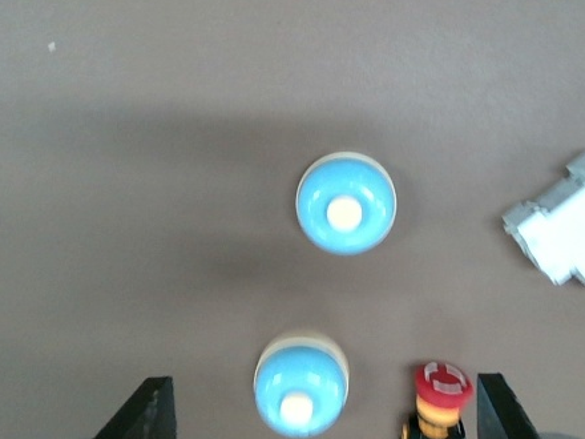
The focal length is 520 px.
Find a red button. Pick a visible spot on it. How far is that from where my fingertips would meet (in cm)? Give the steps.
Where the fingertips would meet: pixel (325, 383), depth ~ 16.4 cm
Red button: pixel (443, 386), depth ~ 32.4 cm
Forward = object depth - fingertip depth = 32.4 - 16.4 = 16.0 cm
Right of the fingertips ~ 6.4 cm
Down from the fingertips ~ 6.0 cm
Distance = sqrt(forward**2 + right**2 + down**2) = sqrt(16.0**2 + 6.4**2 + 6.0**2) = 18.2 cm
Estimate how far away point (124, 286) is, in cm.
34.2
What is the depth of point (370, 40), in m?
0.32
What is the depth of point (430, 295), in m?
0.34
